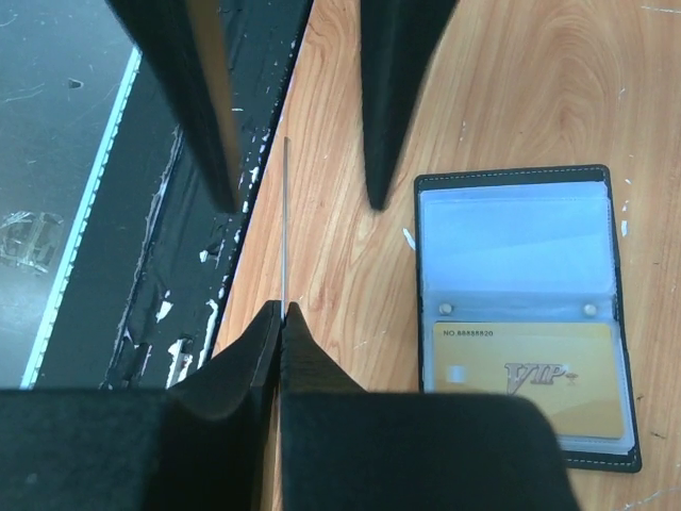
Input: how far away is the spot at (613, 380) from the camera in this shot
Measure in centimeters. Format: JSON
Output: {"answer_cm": 23.2}
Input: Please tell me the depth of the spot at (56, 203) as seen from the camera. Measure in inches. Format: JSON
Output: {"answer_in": 12.6}
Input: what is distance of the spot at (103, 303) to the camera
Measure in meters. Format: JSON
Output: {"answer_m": 0.298}
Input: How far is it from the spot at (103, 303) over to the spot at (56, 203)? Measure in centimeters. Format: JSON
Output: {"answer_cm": 8.9}
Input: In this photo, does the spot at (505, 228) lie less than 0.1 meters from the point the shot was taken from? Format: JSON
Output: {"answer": false}
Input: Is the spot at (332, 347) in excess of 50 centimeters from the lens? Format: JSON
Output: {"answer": false}
